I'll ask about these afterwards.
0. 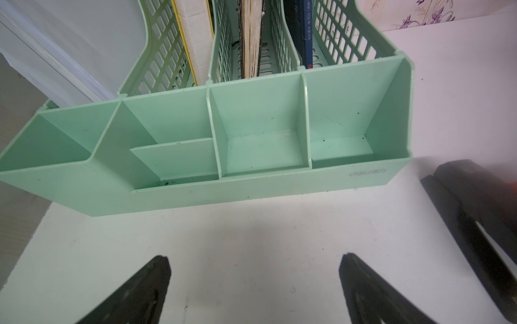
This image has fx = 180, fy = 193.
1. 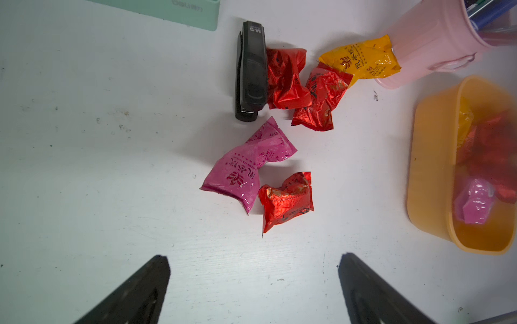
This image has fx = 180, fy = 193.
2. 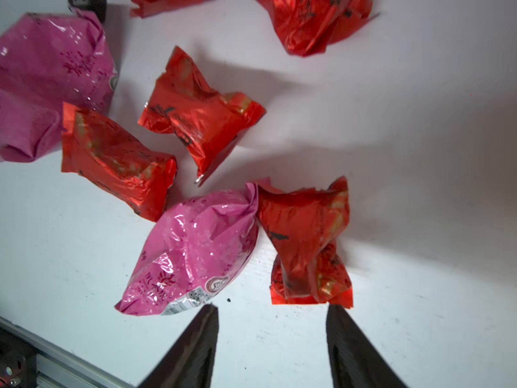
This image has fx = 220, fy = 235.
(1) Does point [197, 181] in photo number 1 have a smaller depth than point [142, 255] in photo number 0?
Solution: No
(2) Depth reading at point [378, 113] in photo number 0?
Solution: Roughly 18 cm
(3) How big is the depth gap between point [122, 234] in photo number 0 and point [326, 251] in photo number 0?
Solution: Roughly 3 cm
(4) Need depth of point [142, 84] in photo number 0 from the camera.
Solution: Roughly 20 cm
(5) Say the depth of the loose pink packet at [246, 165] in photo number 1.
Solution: Roughly 17 cm
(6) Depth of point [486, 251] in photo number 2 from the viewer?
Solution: Roughly 12 cm
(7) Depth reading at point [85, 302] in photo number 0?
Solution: Roughly 16 cm
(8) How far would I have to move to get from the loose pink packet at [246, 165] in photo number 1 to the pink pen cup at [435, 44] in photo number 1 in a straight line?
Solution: Roughly 27 cm
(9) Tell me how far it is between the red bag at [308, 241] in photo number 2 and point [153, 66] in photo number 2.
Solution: Roughly 17 cm
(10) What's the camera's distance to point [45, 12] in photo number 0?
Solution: Roughly 16 cm
